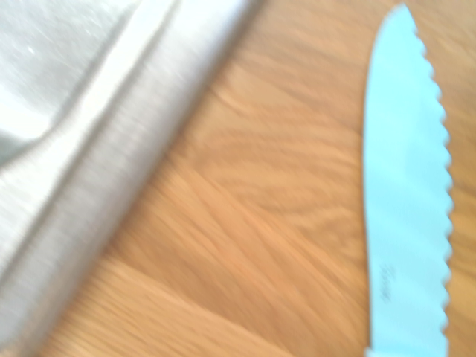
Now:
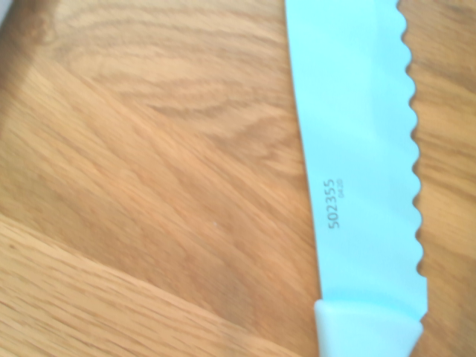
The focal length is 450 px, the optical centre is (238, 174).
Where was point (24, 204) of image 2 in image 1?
[162, 267]
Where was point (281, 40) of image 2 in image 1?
[357, 163]
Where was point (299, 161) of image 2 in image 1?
[362, 250]
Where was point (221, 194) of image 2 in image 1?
[302, 270]
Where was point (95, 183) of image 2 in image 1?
[213, 256]
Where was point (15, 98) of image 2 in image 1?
[162, 194]
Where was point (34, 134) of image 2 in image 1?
[173, 218]
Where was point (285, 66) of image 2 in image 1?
[358, 182]
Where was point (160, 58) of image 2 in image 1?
[268, 170]
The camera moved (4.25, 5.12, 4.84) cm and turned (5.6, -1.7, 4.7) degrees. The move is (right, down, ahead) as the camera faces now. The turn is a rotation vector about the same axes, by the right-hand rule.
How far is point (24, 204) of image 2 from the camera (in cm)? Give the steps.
Match in image 1: (162, 267)
Lens distortion: small
With the camera's turn undone = (162, 267) rotated by (-5.6, 1.7, -4.7) degrees = (184, 319)
Disparity in x = 184 − 24 = 160 px
Pixels from centre = 184 − 238 = -54 px
Depth = (focal length × move right − pixels from centre × move ahead) / disparity = (450 × 4.25 − (-54) × 4.84) / 160 = (1912.5 − (-261.36)) / 160 = 2173.86 / 160 = 13.6 cm
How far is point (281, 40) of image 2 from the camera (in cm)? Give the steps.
Match in image 1: (357, 163)
Lens distortion: small
With the camera's turn undone = (357, 163) rotated by (-5.6, 1.7, -4.7) degrees = (372, 197)
Disparity in y = 197 − 40 = 157 px
Pixels from centre = 197 − 174 = 23 px
Depth = (focal length × move down − pixels from centre × move ahead) / disparity = (450 × 5.12 − 23 × 4.84) / 157 = (2304 − 111.32) / 157 = 2192.68 / 157 = 14.0 cm
